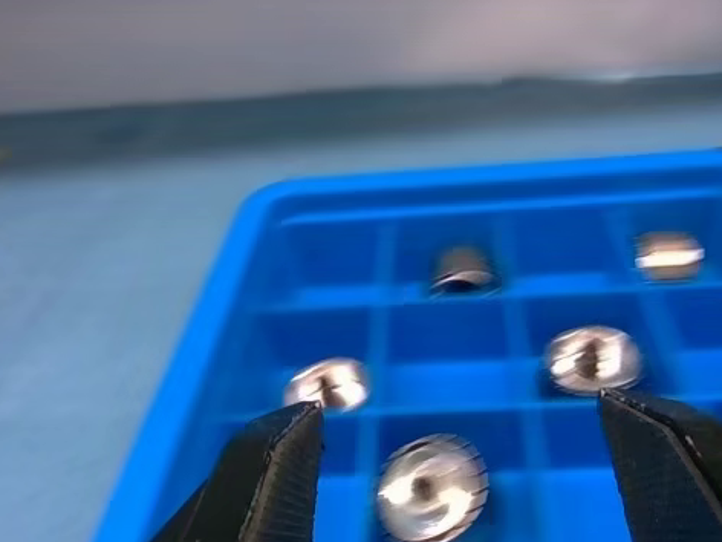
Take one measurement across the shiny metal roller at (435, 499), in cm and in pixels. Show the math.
Real size ~ 3.5 cm
Edge pixels: (377, 499), (488, 499)
Size in pixels = 488 - 377 = 111 px
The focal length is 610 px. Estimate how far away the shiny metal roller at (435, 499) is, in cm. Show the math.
Distance from the camera = focal length * real size / size in pixels = 610 * 3.5 / 111 = 19.2 cm
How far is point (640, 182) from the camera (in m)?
0.27
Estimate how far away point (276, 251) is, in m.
0.28
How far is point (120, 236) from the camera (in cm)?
38.2
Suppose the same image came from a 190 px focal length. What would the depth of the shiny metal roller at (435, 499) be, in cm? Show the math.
Distance from the camera = focal length * real size / size in pixels = 190 * 3.5 / 111 = 6.0 cm
